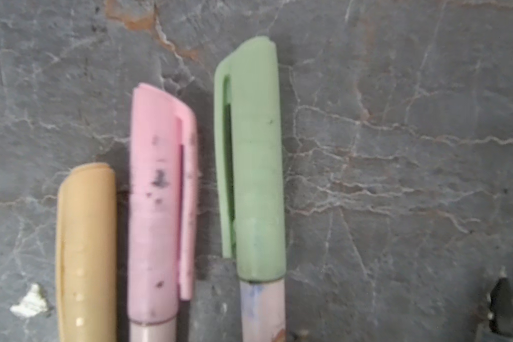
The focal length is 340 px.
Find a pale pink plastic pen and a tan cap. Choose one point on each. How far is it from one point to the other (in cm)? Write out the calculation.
Pale pink plastic pen: pixel (163, 154), depth: about 8.6 cm
Tan cap: pixel (87, 192), depth: about 8.8 cm
Offset across the image: about 2.2 cm
Depth offset = 8.8 - 8.6 = 0.2 cm
Straight-line distance = sqrt(offset across the image^2 + depth offset^2) = sqrt(2.2^2 + 0.2^2) = 2.2 cm
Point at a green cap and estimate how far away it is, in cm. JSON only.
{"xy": [247, 73], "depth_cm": 8.7}
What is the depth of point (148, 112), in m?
0.085
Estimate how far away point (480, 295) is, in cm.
9.6
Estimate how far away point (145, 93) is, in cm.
8.7
